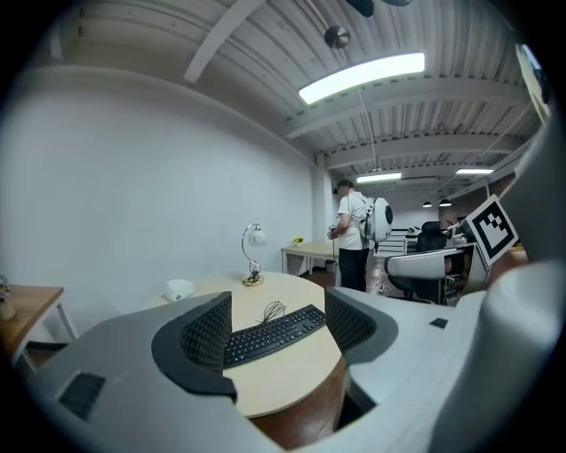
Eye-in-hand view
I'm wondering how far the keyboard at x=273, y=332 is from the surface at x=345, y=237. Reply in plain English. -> I'd say 3.9 feet.
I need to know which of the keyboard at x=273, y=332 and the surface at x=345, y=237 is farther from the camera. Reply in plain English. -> It's the surface at x=345, y=237.
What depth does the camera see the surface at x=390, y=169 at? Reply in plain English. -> I'd say 12.0 feet.
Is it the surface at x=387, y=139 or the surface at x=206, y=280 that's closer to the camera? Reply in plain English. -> The nearer one is the surface at x=206, y=280.
